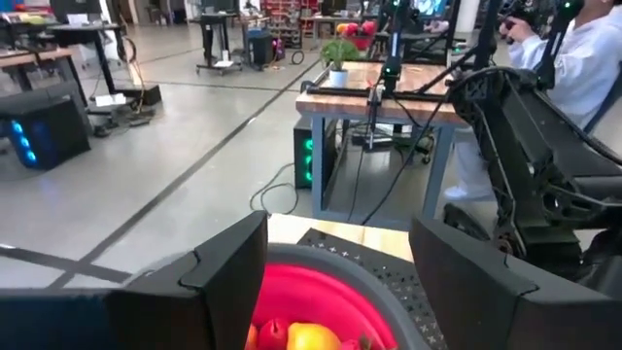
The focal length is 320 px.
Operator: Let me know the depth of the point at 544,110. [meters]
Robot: Roughly 0.374 m.
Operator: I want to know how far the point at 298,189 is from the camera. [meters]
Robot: Roughly 2.237 m.
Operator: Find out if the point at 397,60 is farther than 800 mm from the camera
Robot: yes
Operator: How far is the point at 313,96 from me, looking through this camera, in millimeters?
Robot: About 1472 mm.
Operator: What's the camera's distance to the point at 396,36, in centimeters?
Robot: About 127.2 cm from the camera.
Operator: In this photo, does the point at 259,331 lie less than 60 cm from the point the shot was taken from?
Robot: yes
